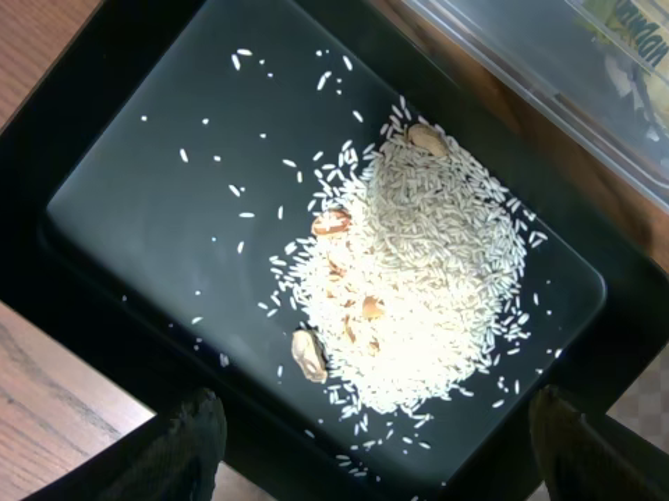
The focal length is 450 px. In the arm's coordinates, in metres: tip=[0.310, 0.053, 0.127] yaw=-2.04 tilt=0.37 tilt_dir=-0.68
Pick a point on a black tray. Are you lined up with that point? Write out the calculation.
Black tray: at (71, 269)
Going straight down, the gripper lands at: (351, 294)
Error right in the picture ≈ -0.136 m
Error up in the picture ≈ 0.013 m
Picture right, in the arm's axes = (cos(yaw), sin(yaw)) = (cos(-2.04), sin(-2.04)) = (-0.452, -0.892)
Picture up, in the arm's axes = (-sin(yaw), cos(yaw)) = (0.892, -0.452)
Move = error right · picture right + error up · picture up = -0.136 · (-0.452, -0.892) + 0.013 · (0.892, -0.452) = (0.073, 0.115) m
New position = tip + move = (0.310, 0.053) + (0.073, 0.115) = (0.383, 0.168) m
Length of the move = √(0.073² + 0.115²) = 0.136 m
Lined up (within 0.02 m)? 0.136 ≥ 0.02, so no
